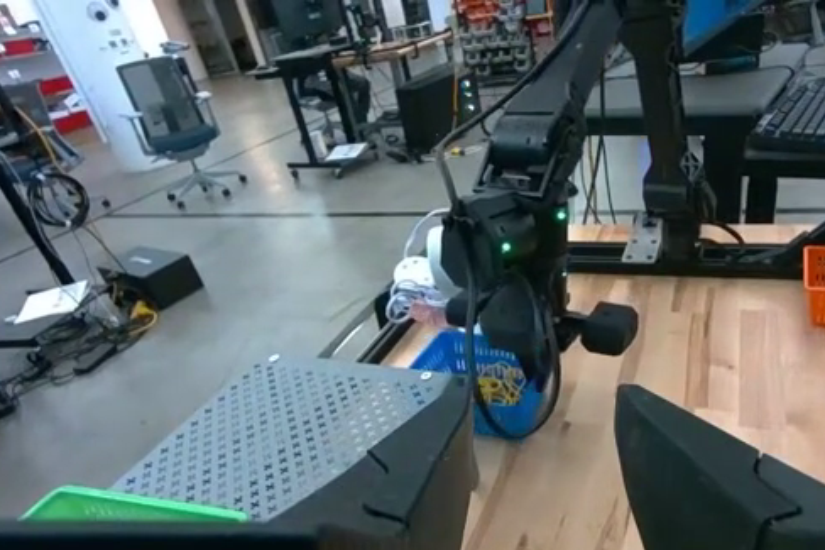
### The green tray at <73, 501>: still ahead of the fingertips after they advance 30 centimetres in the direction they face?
no

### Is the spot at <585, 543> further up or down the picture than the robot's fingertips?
In the picture, the spot at <585, 543> appears further down.

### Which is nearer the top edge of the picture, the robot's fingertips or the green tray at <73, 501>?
The robot's fingertips are closer to the top edge than the green tray at <73, 501>.

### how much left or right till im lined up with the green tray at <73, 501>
The lateral move that lines the hand up with the green tray at <73, 501> is 273 millimetres to the left.

